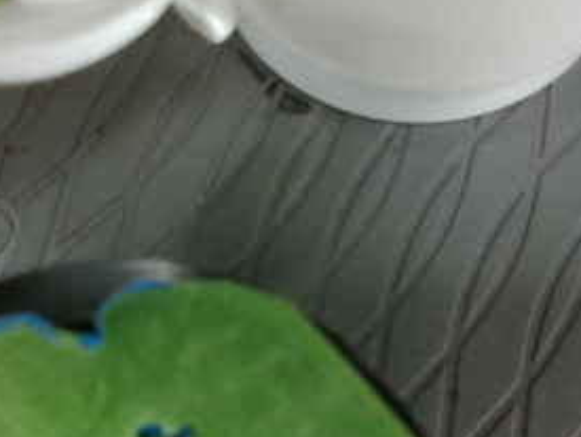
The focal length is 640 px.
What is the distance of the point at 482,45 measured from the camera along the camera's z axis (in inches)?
2.92

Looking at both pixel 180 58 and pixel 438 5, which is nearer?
pixel 438 5

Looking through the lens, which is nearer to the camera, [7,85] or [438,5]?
[438,5]

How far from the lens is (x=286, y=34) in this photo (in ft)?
0.270

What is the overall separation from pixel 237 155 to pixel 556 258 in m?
0.047

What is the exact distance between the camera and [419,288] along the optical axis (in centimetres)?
8.9

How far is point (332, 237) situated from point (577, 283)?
0.111ft

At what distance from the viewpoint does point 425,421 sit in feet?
0.275

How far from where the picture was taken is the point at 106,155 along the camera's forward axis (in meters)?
0.095

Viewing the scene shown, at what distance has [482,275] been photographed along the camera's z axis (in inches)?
3.50

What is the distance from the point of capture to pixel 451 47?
74 millimetres

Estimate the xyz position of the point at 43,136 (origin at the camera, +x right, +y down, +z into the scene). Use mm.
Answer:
(-36, -12, 96)

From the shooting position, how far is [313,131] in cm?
9.5

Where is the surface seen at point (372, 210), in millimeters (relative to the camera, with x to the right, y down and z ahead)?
(12, -1, 92)

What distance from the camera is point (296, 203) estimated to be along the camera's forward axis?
0.303ft

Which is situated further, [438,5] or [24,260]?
[24,260]

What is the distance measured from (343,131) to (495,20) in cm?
3.0

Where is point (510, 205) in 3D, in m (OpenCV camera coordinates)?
(0.031, -0.002, 0.092)

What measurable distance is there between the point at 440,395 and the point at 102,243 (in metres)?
0.050

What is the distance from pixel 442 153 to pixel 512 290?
0.072 feet
